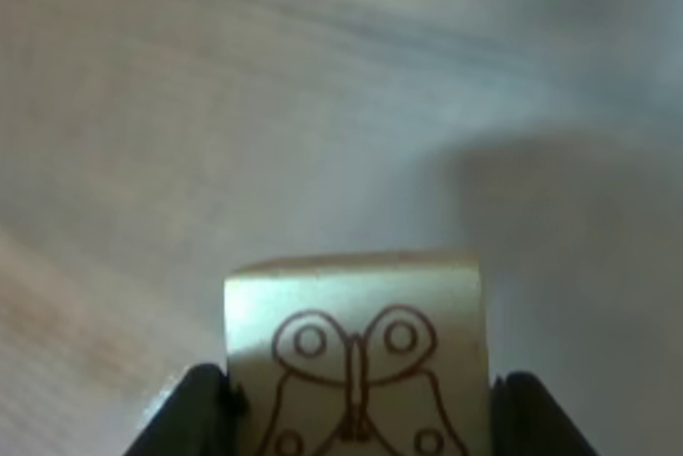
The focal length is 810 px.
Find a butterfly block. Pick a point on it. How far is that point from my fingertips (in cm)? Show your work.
Where the fingertips would meet: pixel (390, 412), depth ≈ 9.5 cm
Butterfly block: pixel (357, 345), depth ≈ 8.9 cm
Ahead = object depth - fingertip depth = 8.9 - 9.5 = -0.6 cm
Right of the fingertips ≈ -0.4 cm
Down from the fingertips ≈ -1.0 cm
Total distance = sqrt(ahead^2 + right^2 + down^2) = sqrt((-0.6)^2 + (-0.4)^2 + (-1.0)^2) = 1.2 cm
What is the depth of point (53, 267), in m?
0.219
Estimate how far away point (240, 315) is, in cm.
9.1
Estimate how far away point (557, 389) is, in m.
0.188
